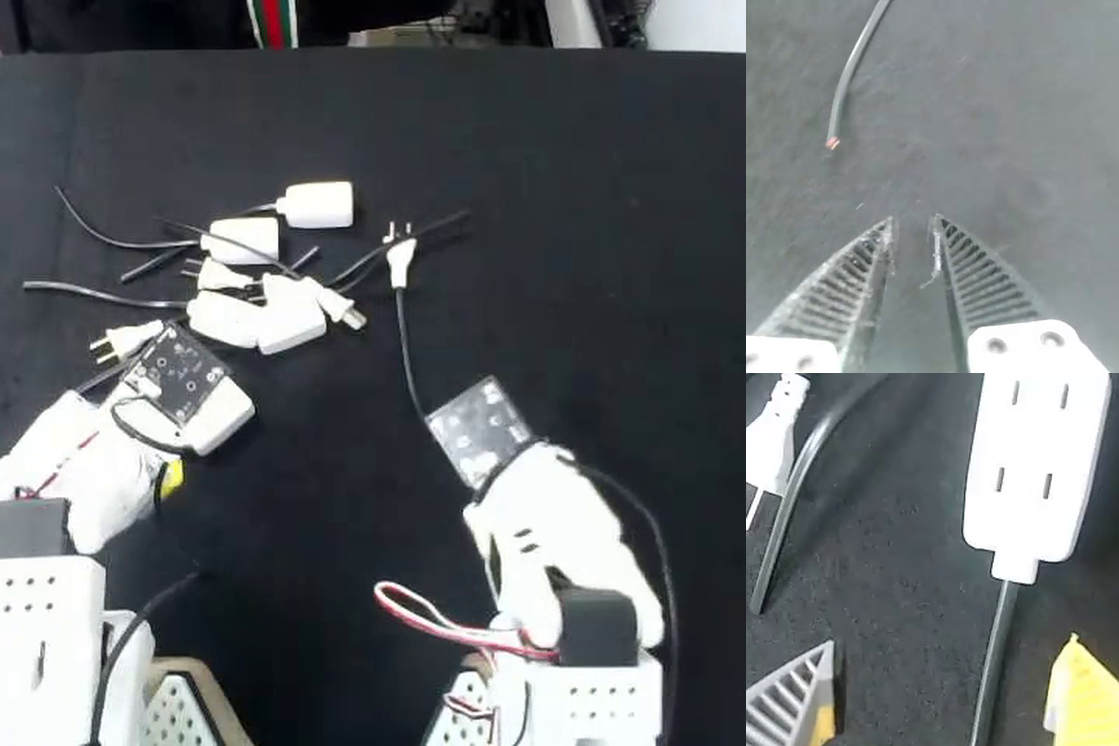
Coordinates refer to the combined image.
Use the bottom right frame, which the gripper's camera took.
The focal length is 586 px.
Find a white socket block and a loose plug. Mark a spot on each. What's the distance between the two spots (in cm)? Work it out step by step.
White socket block: pixel (1036, 455), depth: about 15.0 cm
Loose plug: pixel (761, 468), depth: about 18.9 cm
Offset in the image plane: about 7.7 cm
Depth offset = 18.9 - 15.0 = 3.9 cm
Distance = sqrt(offset in the image plane^2 + depth offset^2) = sqrt(7.7^2 + 3.9^2) = 8.6 cm
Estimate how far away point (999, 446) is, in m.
0.153
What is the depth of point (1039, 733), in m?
0.163
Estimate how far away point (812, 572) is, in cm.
19.2
